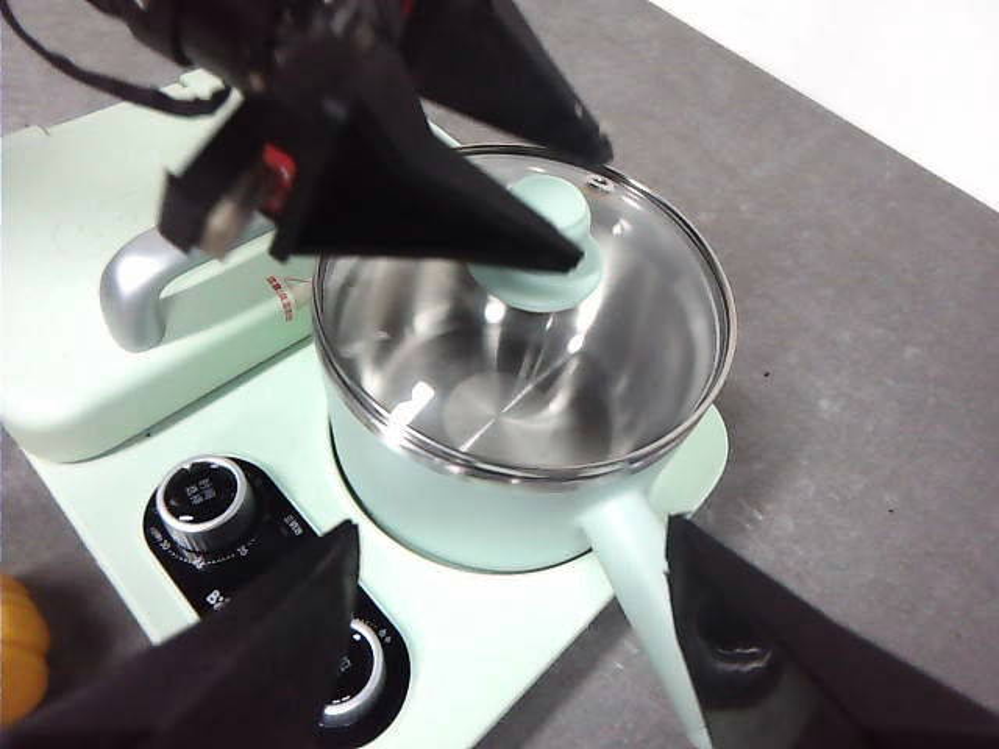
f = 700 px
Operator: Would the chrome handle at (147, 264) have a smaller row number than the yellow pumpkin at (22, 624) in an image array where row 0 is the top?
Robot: yes
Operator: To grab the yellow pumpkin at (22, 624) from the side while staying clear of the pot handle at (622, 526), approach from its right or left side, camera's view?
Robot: left
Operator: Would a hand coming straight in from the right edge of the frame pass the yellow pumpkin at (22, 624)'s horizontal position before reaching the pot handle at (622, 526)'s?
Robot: no
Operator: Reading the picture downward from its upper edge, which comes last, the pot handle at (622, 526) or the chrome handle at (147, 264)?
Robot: the pot handle
